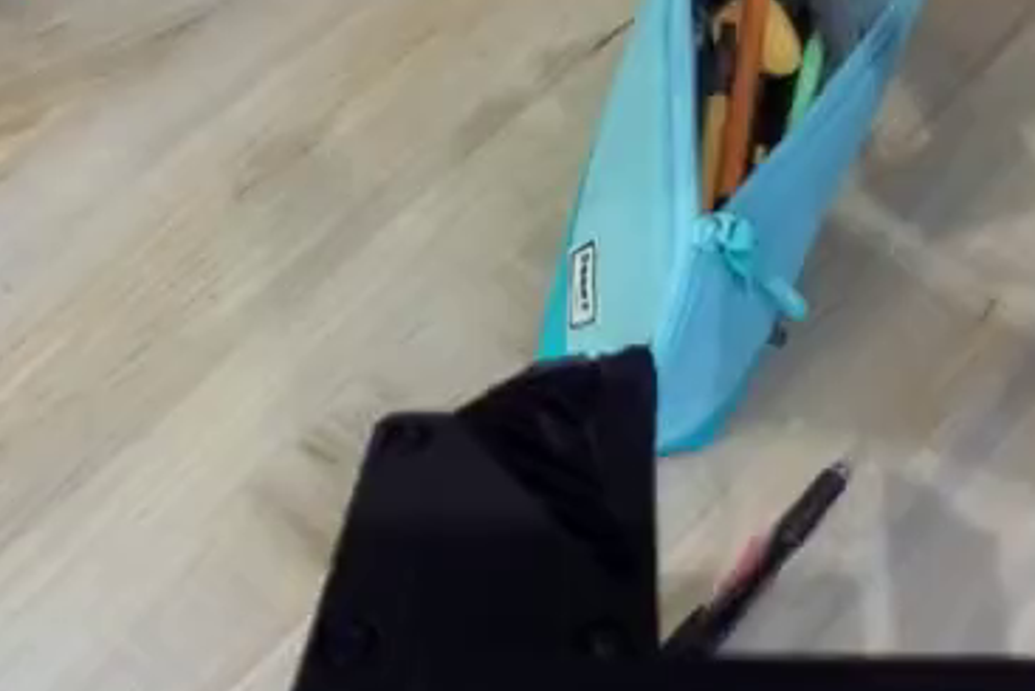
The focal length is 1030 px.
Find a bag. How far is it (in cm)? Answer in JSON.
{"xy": [678, 274], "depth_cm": 34.3}
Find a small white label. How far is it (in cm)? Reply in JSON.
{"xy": [585, 260], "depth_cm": 39.4}
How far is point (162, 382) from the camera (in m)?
0.414
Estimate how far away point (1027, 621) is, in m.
0.404
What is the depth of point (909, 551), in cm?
41.0
